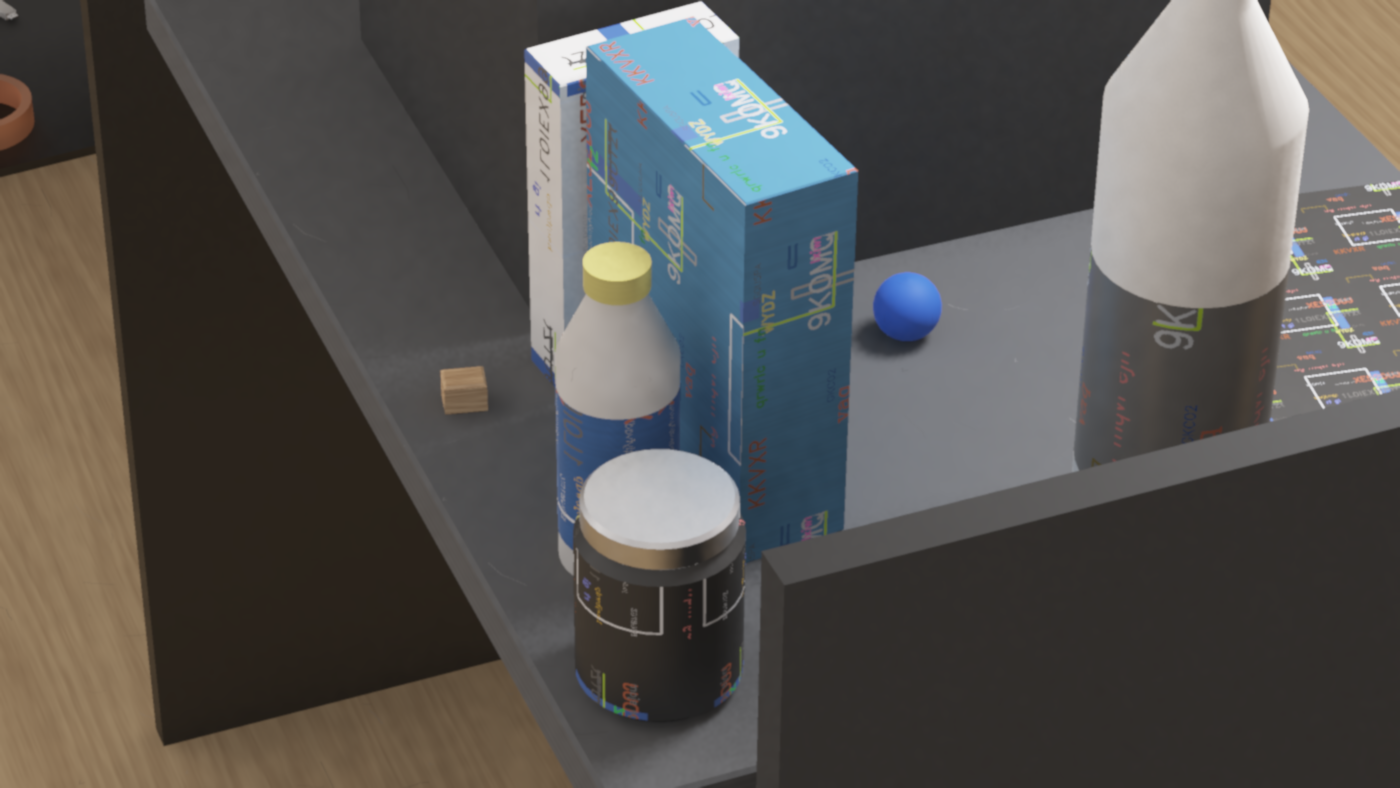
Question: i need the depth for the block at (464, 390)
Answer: 1.83 m

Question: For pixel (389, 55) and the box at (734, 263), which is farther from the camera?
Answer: Pixel (389, 55)

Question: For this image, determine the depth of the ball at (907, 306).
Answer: 1.86 m

